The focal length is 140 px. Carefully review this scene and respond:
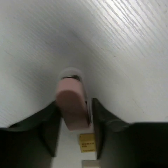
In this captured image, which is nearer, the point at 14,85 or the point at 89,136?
the point at 14,85

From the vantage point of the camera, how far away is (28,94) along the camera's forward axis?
0.155 metres

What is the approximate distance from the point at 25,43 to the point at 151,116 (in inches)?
6.44

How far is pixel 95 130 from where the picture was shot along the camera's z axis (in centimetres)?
10.6

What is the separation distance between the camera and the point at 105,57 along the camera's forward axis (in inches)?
5.32

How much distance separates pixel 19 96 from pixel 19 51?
5.4 centimetres

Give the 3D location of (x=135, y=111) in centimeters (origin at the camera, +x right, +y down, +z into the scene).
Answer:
(6.1, 3.3, 16.4)

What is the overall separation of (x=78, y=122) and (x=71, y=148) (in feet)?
0.277

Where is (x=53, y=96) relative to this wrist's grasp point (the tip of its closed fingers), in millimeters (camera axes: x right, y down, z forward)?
(-27, -4, 7)

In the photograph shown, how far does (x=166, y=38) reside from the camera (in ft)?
0.414

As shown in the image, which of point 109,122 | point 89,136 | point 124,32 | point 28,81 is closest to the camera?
point 109,122

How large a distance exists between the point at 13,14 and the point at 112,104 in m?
0.133

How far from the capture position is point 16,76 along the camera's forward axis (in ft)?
0.478

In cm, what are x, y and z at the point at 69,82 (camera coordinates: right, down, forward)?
(-1.2, -0.1, 11.3)

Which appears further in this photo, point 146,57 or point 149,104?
point 149,104

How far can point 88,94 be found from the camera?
0.155 m

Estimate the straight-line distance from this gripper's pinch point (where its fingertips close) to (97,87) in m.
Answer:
0.027

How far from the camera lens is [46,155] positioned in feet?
0.276

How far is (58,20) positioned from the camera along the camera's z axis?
0.121 m

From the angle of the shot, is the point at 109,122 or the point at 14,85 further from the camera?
the point at 14,85

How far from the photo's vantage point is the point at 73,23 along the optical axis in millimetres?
122

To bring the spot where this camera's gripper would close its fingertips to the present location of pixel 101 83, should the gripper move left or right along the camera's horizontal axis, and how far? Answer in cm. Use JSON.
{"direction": "right", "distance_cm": 2.6}

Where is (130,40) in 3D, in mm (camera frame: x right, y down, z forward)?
(43, -41, 127)

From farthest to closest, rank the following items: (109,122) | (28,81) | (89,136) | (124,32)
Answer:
(89,136) > (28,81) > (124,32) > (109,122)

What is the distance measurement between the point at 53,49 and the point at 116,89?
7.8cm

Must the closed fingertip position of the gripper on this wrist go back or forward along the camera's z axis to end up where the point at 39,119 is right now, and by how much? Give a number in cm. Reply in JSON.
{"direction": "back", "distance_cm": 6.4}

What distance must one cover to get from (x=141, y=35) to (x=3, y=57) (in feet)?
0.444
